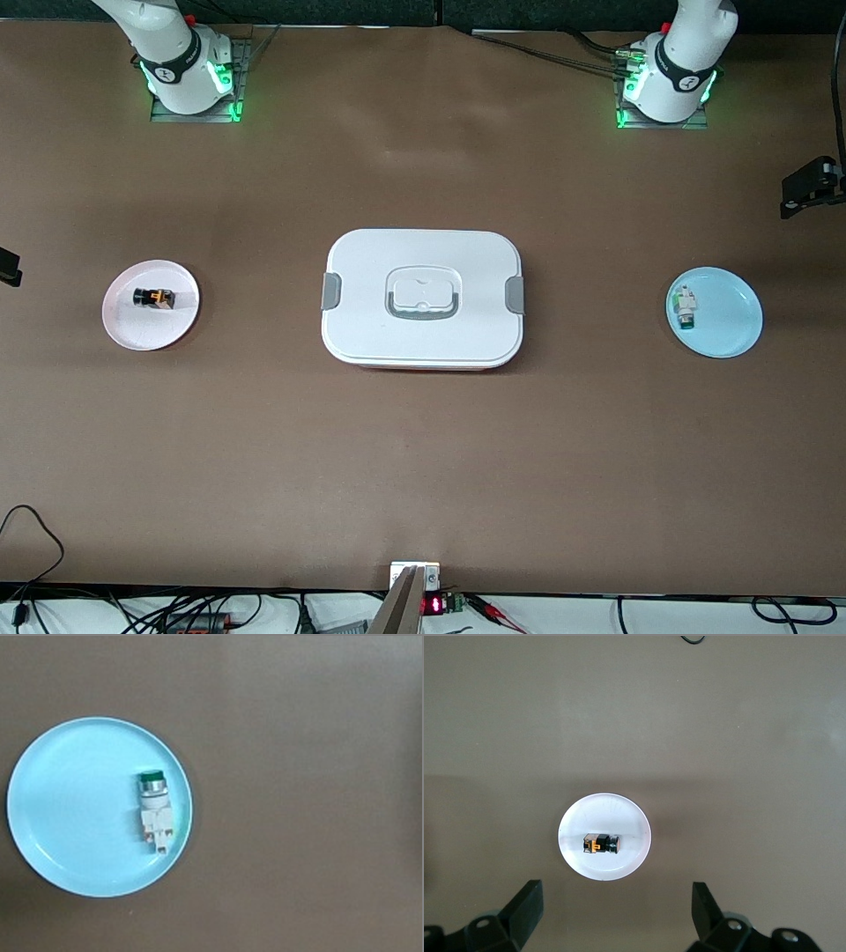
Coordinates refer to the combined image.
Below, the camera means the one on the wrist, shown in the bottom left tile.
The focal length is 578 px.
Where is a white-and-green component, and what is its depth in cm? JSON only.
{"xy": [156, 809], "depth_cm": 55.9}
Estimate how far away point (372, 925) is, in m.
0.62
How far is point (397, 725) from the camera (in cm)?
57.8
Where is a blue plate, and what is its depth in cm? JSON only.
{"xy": [61, 809], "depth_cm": 58.8}
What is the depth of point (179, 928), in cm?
61.9
